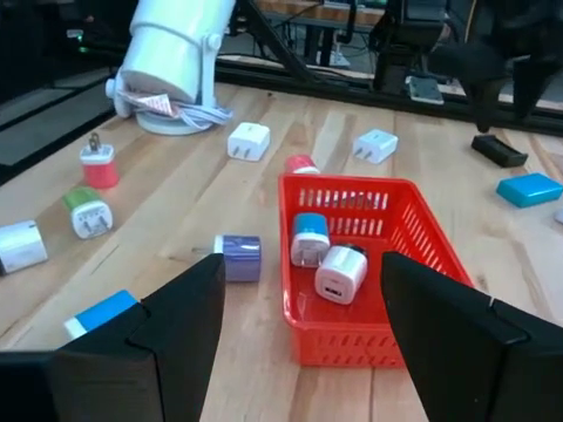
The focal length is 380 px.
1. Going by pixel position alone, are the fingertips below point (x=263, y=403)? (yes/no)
No
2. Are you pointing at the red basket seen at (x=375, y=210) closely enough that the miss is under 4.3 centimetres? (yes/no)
No
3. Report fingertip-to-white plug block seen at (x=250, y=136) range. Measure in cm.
34.8 centimetres
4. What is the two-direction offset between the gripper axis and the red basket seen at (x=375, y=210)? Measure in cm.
Right by 7.4 centimetres / down by 6.2 centimetres
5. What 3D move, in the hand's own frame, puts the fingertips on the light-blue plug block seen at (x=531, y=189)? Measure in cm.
Right by 26.3 centimetres / down by 6.9 centimetres / forward by 29.2 centimetres
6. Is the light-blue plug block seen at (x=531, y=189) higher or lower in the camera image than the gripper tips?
Higher
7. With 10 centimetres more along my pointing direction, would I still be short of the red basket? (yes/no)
Yes
